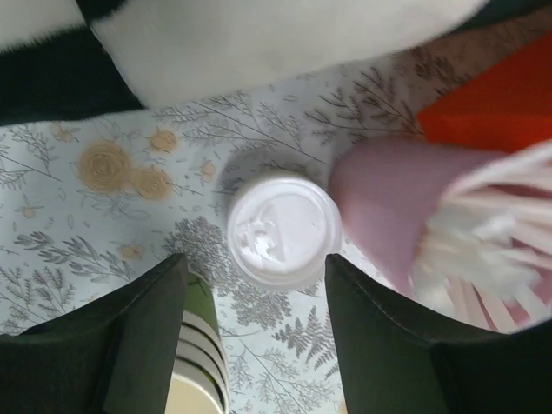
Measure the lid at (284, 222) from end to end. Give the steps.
True size ≈ 9.6 cm
Opposite edges: (284, 172), (284, 290)
Apparent size = 290 - 172 = 118 px
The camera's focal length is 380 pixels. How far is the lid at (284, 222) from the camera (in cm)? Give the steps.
Distance = focal length * true size / apparent size = 380 * 9.6 / 118 = 30.9 cm
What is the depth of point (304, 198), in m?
0.297
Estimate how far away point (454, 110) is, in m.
0.289
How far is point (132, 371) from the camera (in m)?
0.085
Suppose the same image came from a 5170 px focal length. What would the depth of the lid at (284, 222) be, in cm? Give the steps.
Distance = focal length * true size / apparent size = 5170 * 9.6 / 118 = 420.6 cm
